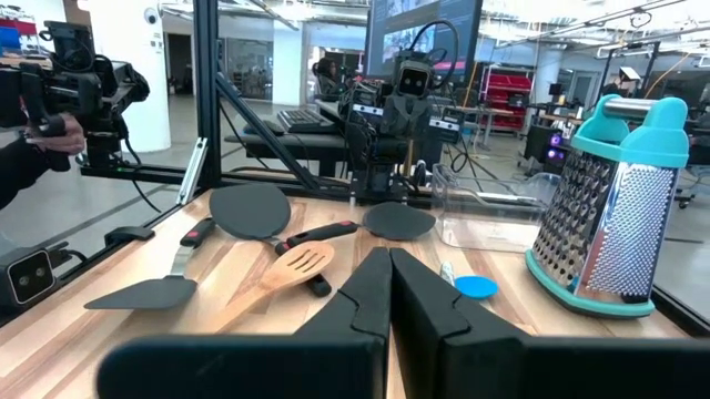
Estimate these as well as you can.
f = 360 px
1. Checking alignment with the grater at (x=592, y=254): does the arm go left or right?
Right
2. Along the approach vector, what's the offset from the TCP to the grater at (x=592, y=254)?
275 mm
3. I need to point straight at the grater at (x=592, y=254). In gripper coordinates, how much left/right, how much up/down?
265 mm right / 150 mm down
